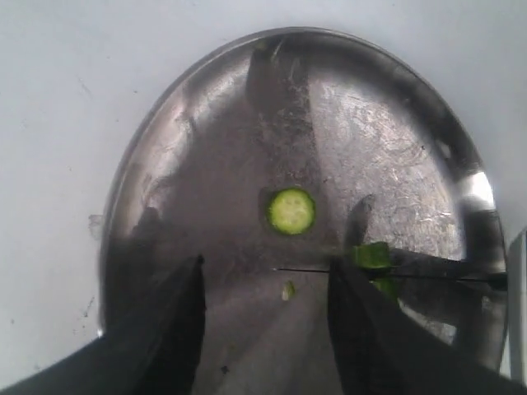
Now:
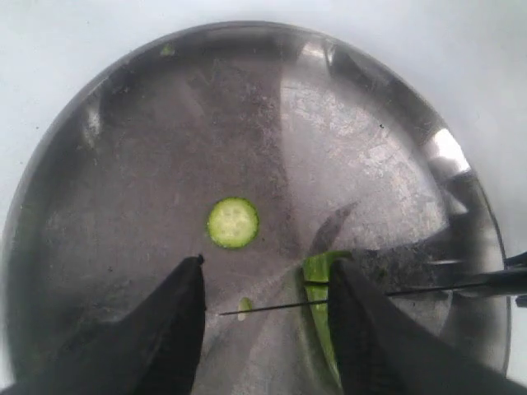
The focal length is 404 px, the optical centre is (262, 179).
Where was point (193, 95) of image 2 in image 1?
[271, 89]
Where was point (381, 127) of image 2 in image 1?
[423, 148]
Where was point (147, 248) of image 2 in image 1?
[217, 220]
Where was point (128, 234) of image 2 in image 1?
[203, 205]
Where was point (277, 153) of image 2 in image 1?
[334, 156]
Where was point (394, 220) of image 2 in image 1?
[421, 235]
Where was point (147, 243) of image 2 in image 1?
[217, 217]
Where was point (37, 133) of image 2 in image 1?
[135, 99]
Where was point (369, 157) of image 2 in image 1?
[408, 174]
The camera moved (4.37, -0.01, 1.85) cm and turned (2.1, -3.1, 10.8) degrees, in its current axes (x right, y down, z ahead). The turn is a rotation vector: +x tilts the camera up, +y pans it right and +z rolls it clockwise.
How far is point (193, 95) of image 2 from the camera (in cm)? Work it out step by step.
Match in image 1: (271, 89)
Lens distortion: small
Without the rotation = (271, 89) rotated by (-2.1, 3.1, -10.8) degrees = (277, 102)
Shift in x = 277 - 193 = 84 px
Pixels from centre = 277 - 262 = 15 px
Depth = (focal length * move right - pixels from centre * move ahead) / shift = (404 * 4.37 - 15 * 1.85) / 84 = (1765.48 - 27.75) / 84 = 1737.73 / 84 = 20.7 cm
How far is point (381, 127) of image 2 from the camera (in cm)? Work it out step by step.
Match in image 1: (423, 148)
Lens distortion: small
Without the rotation = (423, 148) rotated by (-2.1, 3.1, -10.8) degrees = (441, 130)
Shift in x = 441 - 381 = 60 px
Pixels from centre = 441 - 262 = 179 px
Depth = (focal length * move right - pixels from centre * move ahead) / shift = (404 * 4.37 - 179 * 1.85) / 60 = (1765.48 - 331.15) / 60 = 1434.33 / 60 = 23.9 cm
